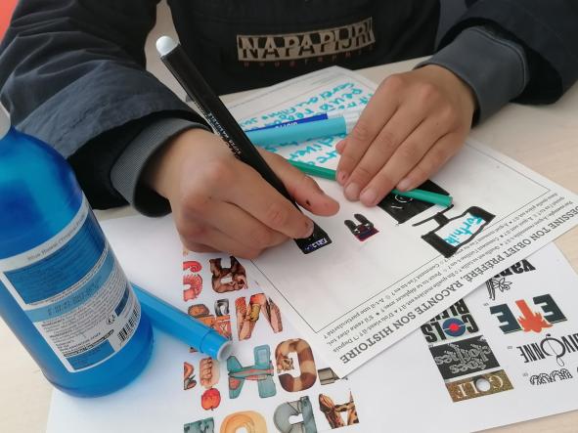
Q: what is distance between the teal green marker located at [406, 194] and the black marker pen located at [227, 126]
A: 0.119 m
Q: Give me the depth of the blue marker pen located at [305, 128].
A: 0.465 m
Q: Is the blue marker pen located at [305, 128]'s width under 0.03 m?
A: yes
